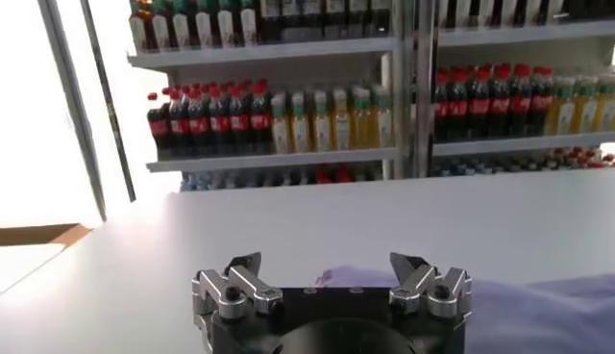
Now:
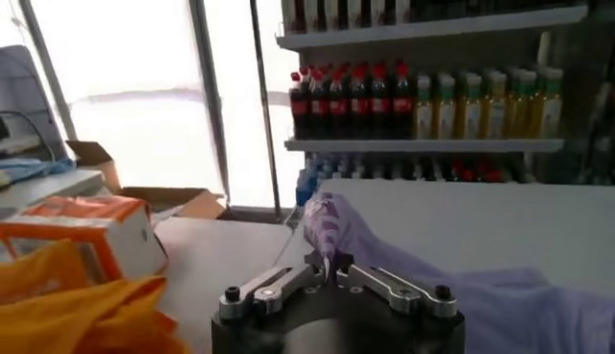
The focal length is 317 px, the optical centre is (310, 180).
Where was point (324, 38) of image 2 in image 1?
[178, 58]
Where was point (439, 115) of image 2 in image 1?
[294, 131]
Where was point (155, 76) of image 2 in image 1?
[4, 98]
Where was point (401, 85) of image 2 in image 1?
[256, 103]
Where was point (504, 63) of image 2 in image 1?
[355, 83]
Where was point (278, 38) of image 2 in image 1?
[130, 57]
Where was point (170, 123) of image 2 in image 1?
[30, 152]
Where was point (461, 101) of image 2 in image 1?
[312, 117]
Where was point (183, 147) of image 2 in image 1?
[49, 178]
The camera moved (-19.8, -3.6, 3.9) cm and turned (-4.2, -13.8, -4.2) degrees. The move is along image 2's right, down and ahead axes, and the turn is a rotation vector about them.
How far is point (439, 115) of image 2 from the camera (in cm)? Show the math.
Same point in image 1: (294, 131)
Lens distortion: small
Corrected for the turn = (294, 131) rotated by (4.2, 13.8, 4.2) degrees = (376, 107)
Parallax in x = 376 − 439 = -63 px
Pixels from centre = 376 − 310 = 66 px
Depth = (focal length × move right − pixels from centre × move ahead) / parallax = (317 × (-19.8) − 66 × 3.9) / (-63) = (-6276.6 − 257.4) / (-63) = -6534 / (-63) = 103.7 cm
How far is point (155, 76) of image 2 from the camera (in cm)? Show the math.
Same point in image 1: (4, 98)
Lens distortion: small
Corrected for the turn = (4, 98) rotated by (4.2, 13.8, 4.2) degrees = (127, 72)
Parallax in x = 127 − 155 = -28 px
Pixels from centre = 127 − 310 = -183 px
Depth = (focal length × move right − pixels from centre × move ahead) / parallax = (317 × (-19.8) − (-183) × 3.9) / (-28) = (-6276.6 − (-713.7)) / (-28) = -5562.9 / (-28) = 198.7 cm
